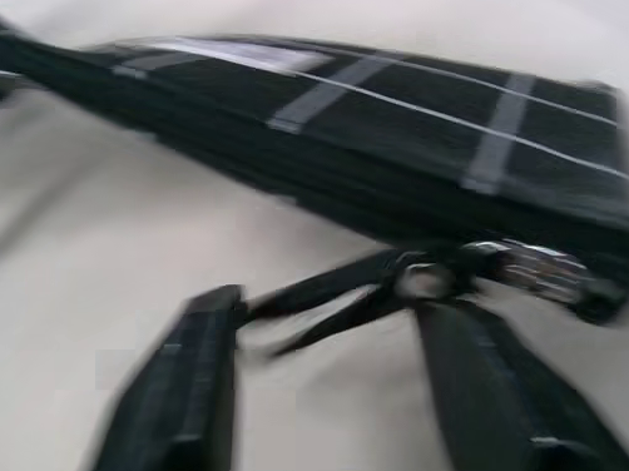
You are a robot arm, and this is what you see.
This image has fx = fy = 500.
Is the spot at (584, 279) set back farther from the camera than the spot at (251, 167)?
No.
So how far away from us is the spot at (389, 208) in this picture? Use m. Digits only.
0.099
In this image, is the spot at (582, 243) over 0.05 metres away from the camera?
Yes.
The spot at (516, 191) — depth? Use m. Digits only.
0.092
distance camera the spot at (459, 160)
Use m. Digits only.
0.101
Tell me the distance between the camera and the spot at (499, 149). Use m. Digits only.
0.107
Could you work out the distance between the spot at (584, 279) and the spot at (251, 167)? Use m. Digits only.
0.069
